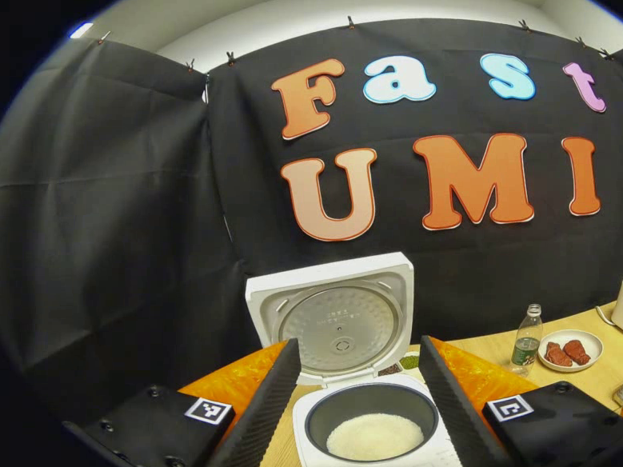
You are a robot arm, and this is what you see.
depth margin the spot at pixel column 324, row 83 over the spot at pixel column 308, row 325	0.391 m.
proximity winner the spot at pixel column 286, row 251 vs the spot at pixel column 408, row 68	The spot at pixel column 408, row 68.
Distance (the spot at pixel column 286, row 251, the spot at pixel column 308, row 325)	0.615 m.
